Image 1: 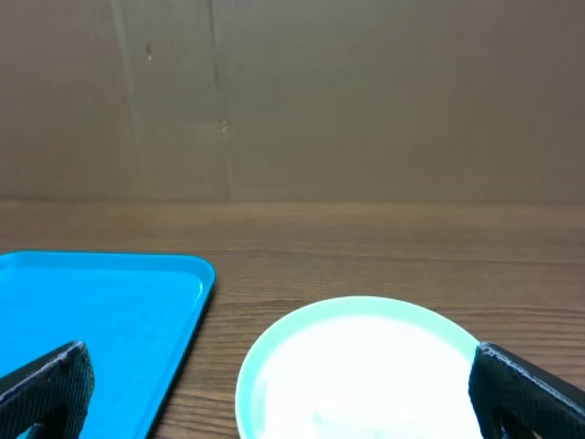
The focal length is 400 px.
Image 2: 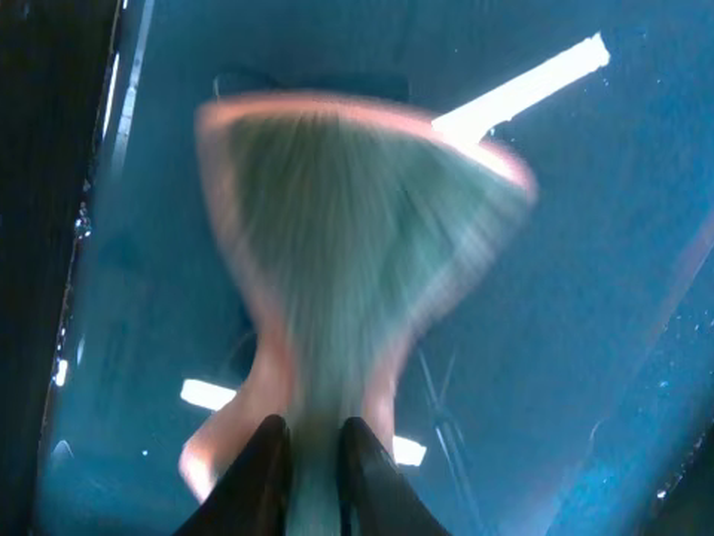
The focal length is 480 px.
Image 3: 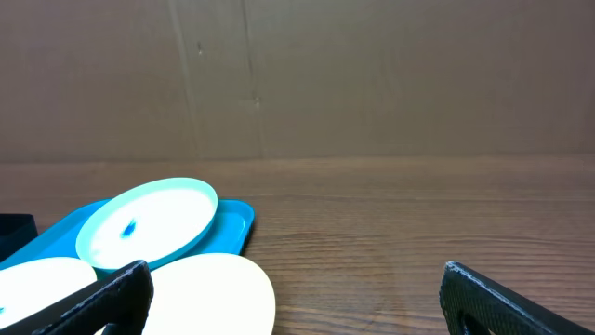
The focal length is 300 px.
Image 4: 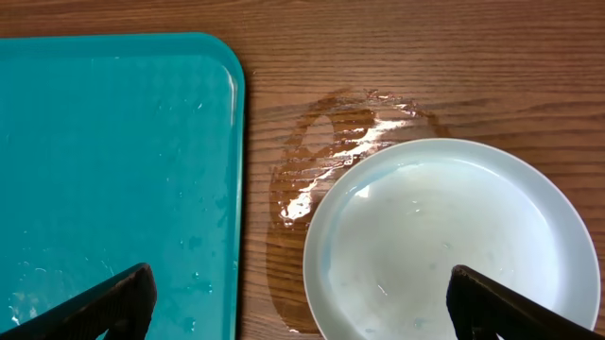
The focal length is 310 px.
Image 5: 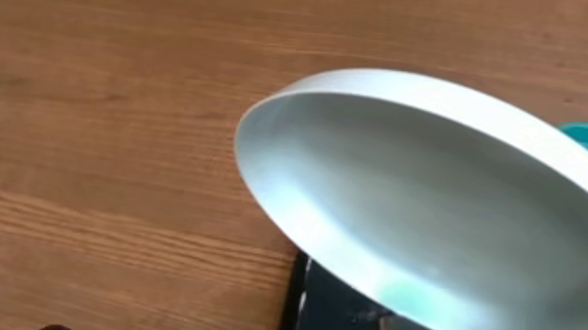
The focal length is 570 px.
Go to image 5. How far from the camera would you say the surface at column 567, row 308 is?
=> 242 mm
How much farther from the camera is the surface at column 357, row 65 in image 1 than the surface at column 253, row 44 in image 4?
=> 285 mm
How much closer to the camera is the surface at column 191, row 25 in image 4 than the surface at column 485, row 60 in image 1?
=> 256 mm
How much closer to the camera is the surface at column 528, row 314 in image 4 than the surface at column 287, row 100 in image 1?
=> 514 mm
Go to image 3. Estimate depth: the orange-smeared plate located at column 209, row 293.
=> 314 mm
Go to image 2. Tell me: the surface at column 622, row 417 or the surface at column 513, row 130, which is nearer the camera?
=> the surface at column 513, row 130
